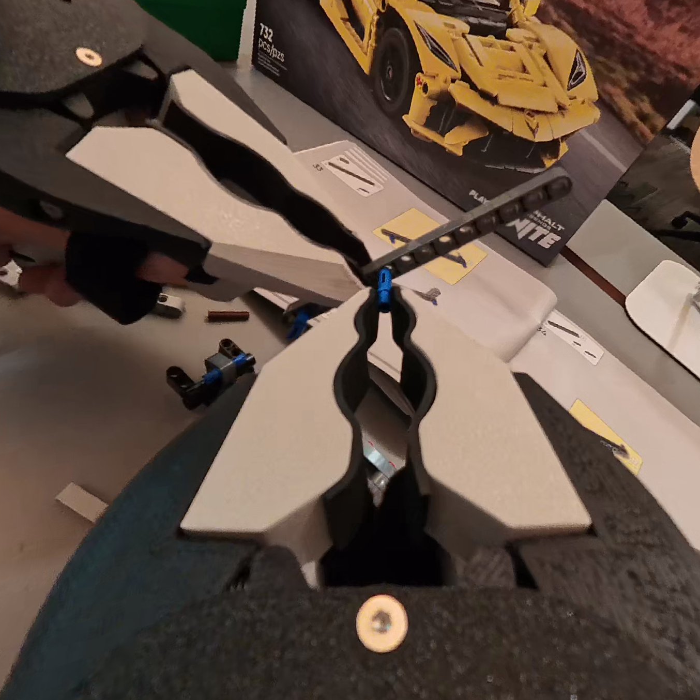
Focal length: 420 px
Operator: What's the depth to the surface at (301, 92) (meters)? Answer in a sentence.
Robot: Along the camera's viewing axis, the surface at (301, 92) is 0.435 meters out.
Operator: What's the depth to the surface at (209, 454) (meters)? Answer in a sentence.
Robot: Along the camera's viewing axis, the surface at (209, 454) is 0.080 meters out.
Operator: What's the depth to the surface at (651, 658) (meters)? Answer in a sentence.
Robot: Along the camera's viewing axis, the surface at (651, 658) is 0.045 meters out.
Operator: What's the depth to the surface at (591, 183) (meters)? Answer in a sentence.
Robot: Along the camera's viewing axis, the surface at (591, 183) is 0.316 meters out.
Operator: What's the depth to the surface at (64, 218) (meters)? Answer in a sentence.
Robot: Along the camera's viewing axis, the surface at (64, 218) is 0.115 meters out.
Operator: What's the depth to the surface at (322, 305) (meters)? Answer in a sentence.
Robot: Along the camera's viewing axis, the surface at (322, 305) is 0.159 meters out.
